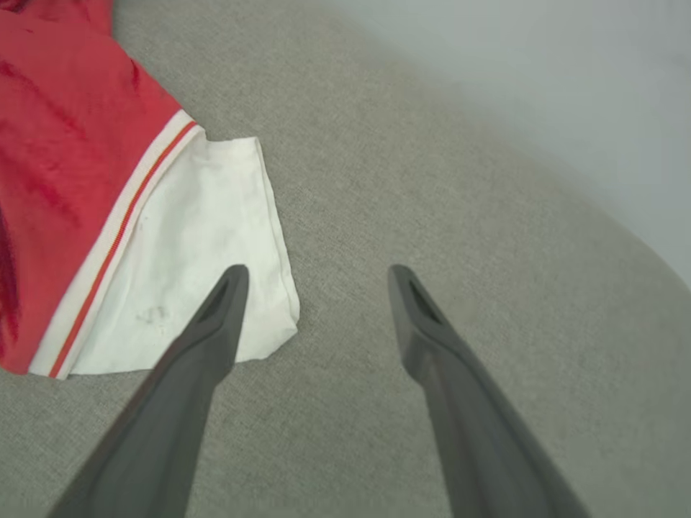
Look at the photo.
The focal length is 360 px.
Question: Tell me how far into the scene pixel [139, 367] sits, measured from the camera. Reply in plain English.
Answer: The camera is 17.5 centimetres from pixel [139, 367].

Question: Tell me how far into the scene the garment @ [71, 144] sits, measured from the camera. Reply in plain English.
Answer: The camera is 17.8 centimetres from the garment @ [71, 144].

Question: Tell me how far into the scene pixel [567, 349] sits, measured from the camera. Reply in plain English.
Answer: The camera is 26.7 centimetres from pixel [567, 349].

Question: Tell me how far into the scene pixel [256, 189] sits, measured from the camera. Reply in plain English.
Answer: The camera is 21.7 centimetres from pixel [256, 189].

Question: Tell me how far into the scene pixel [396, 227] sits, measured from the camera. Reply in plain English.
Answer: The camera is 24.9 centimetres from pixel [396, 227].

